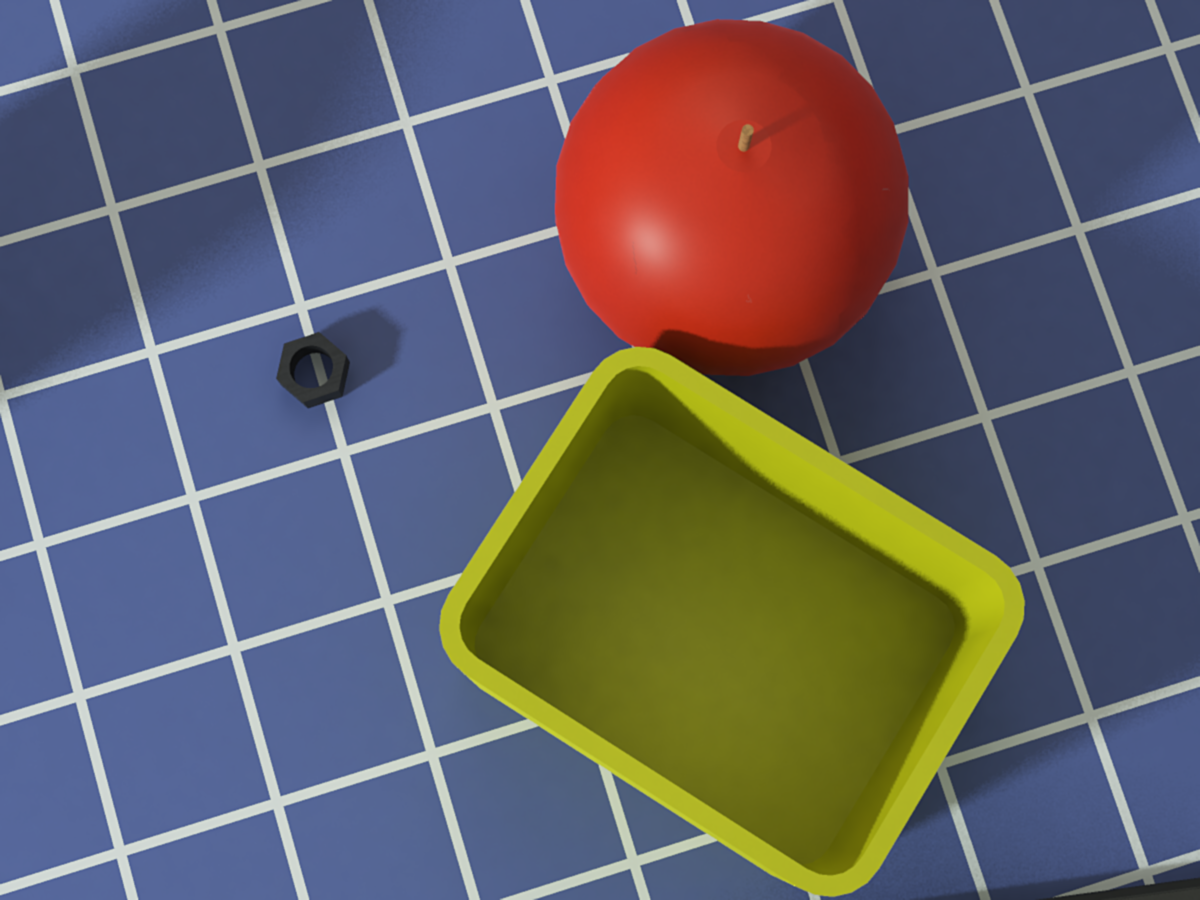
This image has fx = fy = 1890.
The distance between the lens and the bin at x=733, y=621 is 0.471 meters.
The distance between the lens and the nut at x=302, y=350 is 0.480 meters.
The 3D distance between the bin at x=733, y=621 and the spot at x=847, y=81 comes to 0.135 meters.
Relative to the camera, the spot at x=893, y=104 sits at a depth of 0.498 meters.
